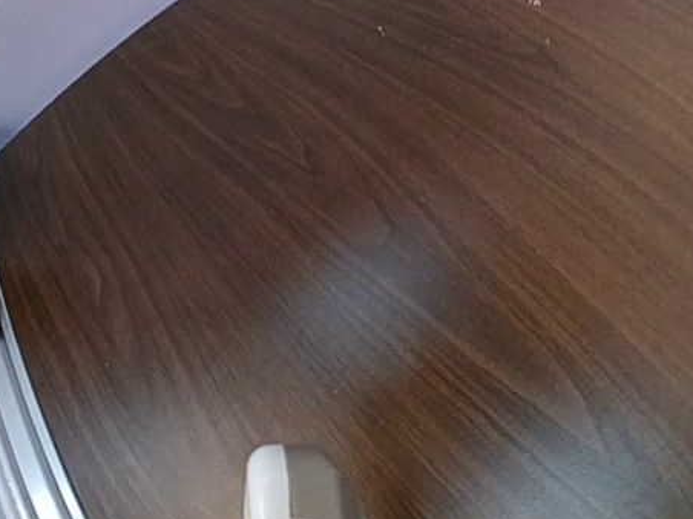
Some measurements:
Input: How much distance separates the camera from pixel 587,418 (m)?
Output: 0.245 meters
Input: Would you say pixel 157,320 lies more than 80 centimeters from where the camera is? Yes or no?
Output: no
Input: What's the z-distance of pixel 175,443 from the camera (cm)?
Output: 29.5 centimeters
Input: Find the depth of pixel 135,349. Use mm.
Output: 335 millimeters
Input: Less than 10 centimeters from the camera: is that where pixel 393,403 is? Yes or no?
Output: no
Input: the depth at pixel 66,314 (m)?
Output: 0.367 meters
